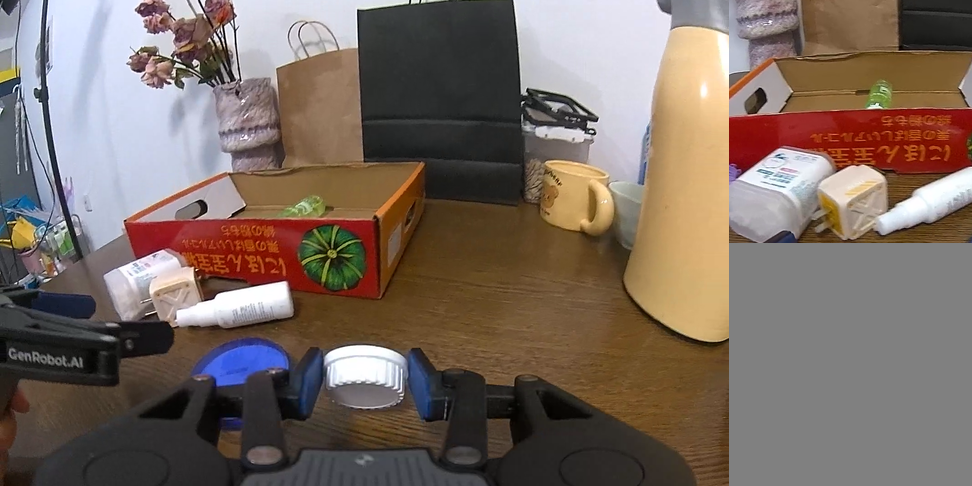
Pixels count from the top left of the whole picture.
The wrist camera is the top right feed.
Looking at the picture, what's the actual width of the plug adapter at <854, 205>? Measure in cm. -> 5.1 centimetres.
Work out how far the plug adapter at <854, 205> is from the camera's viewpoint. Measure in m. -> 0.206 metres.
